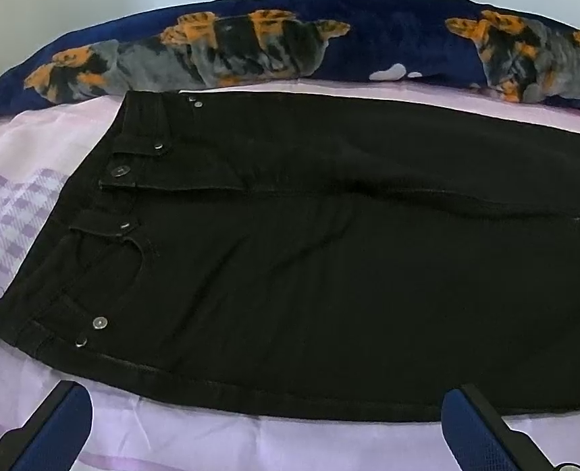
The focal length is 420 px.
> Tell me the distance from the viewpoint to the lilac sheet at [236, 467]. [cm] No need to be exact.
Around 18 centimeters.
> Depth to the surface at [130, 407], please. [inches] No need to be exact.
Around 8 inches.
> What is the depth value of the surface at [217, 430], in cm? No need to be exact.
Around 20 centimeters.
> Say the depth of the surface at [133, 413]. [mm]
Around 199 millimeters.
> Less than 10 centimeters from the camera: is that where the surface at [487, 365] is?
No.
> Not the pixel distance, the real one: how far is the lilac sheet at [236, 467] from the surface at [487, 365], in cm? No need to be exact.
Around 16 centimeters.
